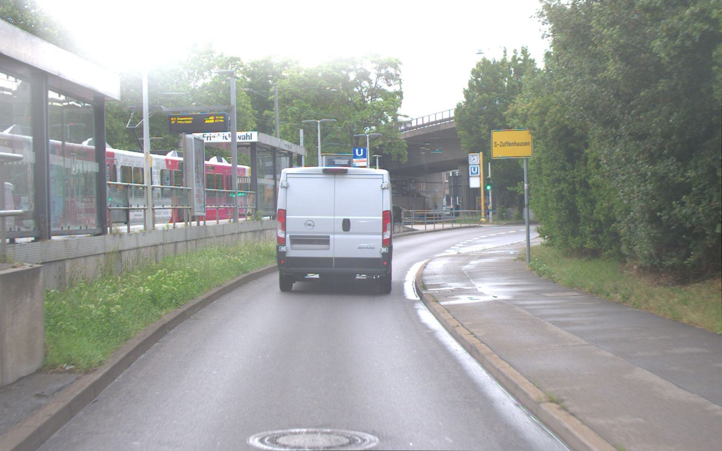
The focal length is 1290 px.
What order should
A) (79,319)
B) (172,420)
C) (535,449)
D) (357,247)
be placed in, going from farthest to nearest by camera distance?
(357,247), (79,319), (172,420), (535,449)

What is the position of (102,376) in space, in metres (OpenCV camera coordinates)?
(-2.10, 1.27, 10.54)

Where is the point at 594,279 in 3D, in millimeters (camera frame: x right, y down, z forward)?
(3870, 950, 21133)

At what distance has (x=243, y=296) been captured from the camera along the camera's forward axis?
2143cm

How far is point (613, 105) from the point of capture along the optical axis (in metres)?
20.0

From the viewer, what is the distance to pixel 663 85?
17.5 m

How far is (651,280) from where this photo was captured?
2125 centimetres

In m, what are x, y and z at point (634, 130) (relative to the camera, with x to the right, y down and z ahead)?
(4.08, -1.33, 19.05)

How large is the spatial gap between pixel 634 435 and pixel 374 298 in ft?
46.1

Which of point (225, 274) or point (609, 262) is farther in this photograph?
point (609, 262)

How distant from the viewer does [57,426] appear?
8.27m

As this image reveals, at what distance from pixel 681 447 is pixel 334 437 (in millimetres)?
2344

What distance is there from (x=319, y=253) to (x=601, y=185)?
228 inches

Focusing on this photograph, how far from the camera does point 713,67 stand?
15.5 metres

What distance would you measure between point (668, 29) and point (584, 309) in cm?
376

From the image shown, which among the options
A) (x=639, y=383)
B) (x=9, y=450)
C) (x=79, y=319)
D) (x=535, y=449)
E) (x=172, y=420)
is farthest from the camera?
(x=79, y=319)

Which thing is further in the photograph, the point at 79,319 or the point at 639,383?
the point at 79,319

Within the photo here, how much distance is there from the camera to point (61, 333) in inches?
467

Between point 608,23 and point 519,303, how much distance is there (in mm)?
4080

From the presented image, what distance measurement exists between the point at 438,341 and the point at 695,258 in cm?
576

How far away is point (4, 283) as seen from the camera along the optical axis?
30.7 ft

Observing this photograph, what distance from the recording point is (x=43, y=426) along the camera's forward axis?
26.6 feet

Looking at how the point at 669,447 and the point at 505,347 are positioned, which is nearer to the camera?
the point at 669,447
